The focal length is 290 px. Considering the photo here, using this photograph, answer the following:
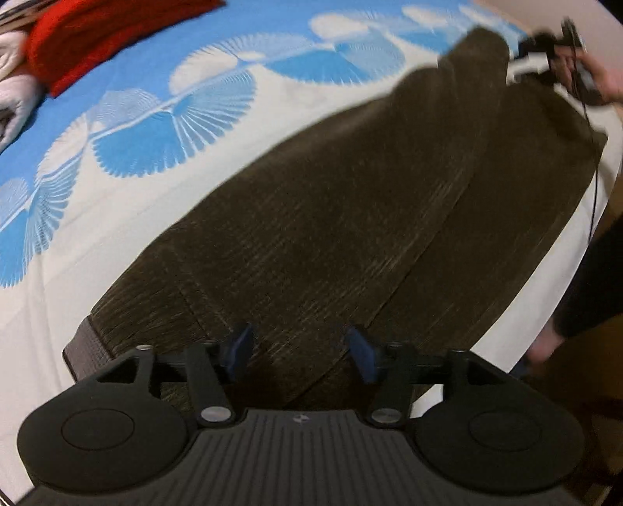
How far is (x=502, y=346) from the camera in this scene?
0.21m

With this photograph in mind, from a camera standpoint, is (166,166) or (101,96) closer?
(166,166)

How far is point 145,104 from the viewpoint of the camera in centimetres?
37.2

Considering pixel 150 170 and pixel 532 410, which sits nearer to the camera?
pixel 532 410

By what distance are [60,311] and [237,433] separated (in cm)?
32.7

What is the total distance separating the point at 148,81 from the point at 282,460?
0.59 m

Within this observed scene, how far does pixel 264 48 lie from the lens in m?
0.42

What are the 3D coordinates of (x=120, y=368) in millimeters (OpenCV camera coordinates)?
(-61, 37, 78)

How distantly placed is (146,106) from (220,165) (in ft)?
0.72

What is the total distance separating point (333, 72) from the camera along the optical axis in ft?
1.23

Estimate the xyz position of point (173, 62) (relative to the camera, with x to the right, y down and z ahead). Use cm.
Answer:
(-25.3, -38.1, 42.6)

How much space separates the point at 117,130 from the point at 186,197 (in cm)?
22.3

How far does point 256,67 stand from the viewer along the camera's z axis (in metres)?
0.39

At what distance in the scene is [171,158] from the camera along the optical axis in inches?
12.45

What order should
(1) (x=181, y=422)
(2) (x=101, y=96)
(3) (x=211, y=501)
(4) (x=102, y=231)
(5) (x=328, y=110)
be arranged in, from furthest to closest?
(2) (x=101, y=96) → (5) (x=328, y=110) → (4) (x=102, y=231) → (1) (x=181, y=422) → (3) (x=211, y=501)

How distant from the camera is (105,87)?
1.390 ft

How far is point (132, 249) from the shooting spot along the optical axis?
0.27 metres

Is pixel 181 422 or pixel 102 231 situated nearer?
pixel 181 422

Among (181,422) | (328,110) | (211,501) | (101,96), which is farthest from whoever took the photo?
(101,96)

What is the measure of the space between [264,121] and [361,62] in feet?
0.69

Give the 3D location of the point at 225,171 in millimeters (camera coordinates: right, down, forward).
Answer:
(-87, -97, 302)

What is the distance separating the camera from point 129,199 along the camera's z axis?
29.6 cm

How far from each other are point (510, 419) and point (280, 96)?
1.339 feet
